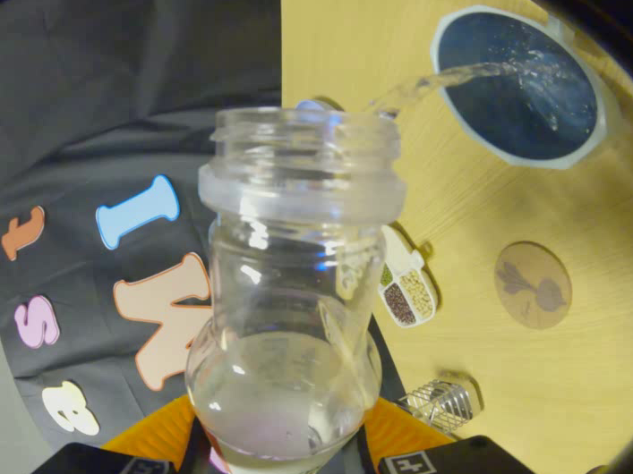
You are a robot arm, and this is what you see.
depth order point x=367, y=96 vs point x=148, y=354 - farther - point x=148, y=354
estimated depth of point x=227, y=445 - 7.2cm
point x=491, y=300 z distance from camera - 27.2cm
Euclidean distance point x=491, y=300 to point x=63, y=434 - 137.6cm
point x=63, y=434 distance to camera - 51.6cm
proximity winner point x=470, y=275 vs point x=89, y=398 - point x=470, y=275
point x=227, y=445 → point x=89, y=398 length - 99.7cm
